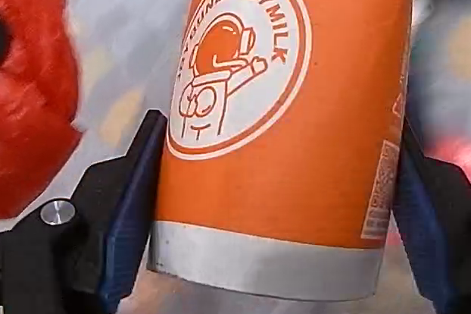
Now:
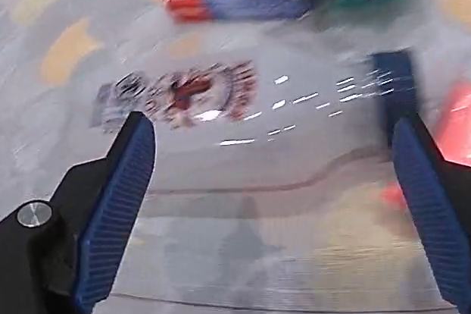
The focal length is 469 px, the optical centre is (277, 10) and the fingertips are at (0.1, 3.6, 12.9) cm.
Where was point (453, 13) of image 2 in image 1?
[460, 70]
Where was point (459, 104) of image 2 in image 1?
[463, 153]
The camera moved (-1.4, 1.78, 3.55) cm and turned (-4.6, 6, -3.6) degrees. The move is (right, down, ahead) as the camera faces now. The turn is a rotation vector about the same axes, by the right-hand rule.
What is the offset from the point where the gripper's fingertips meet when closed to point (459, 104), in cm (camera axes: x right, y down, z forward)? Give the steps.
Match in image 1: (463, 153)
Lens distortion: large, but it has little effect on this depth
Without the rotation = (463, 153) rotated by (4.6, -6, 3.6) degrees = (397, 118)
Disparity in x = 397 − 459 = -62 px
Pixels from centre = 397 − 277 = 120 px
Depth = (focal length × move right − pixels from centre × move ahead) / disparity = (469 × (-1.4) − 120 × 3.55) / (-62) = (-656.6 − 426) / (-62) = -1082.6 / (-62) = 17.5 cm
Right of the camera ≈ 7.2 cm
Down from the camera ≈ 3.7 cm
Offset = (right, down, depth) − fingertips = (7.2, 3.7, 17.5) − (0.1, 3.6, 12.9) = (7.1, 0.1, 4.6) cm
Between the fingers? no
